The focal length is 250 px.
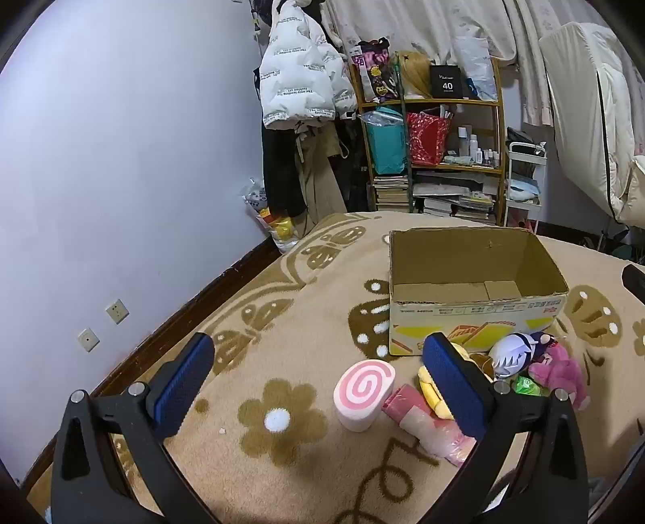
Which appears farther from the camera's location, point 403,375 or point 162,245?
point 162,245

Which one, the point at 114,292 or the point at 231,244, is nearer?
the point at 114,292

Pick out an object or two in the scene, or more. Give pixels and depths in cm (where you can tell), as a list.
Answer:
- open cardboard box (476, 262): 34.6 cm
- pink swirl roll cushion (363, 393): 22.9 cm
- pink wrapped cushion (427, 429): 19.9 cm
- patterned blanket (281, 322): 39.4 cm
- yellow plush (433, 396)

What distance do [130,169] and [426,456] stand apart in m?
1.22

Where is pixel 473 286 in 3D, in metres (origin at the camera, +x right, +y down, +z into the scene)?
(0.262, 0.039, 0.364)

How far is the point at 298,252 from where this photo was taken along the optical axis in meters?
0.60

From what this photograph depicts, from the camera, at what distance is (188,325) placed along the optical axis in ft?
3.59

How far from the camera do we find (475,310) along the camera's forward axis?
8.89 inches

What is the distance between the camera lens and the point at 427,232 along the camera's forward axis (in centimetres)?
33.7

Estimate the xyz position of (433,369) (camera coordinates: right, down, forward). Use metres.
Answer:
(0.048, 0.044, 0.089)

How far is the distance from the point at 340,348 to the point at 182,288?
101.0 cm

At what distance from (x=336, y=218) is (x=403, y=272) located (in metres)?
0.39

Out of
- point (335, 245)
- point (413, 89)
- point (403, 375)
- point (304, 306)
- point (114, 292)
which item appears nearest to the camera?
point (403, 375)

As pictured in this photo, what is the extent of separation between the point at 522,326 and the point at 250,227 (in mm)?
1311

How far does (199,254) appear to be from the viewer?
1.12 m

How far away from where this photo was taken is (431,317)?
0.25 meters

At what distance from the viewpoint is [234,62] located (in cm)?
97.8

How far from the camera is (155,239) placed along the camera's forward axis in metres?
0.92
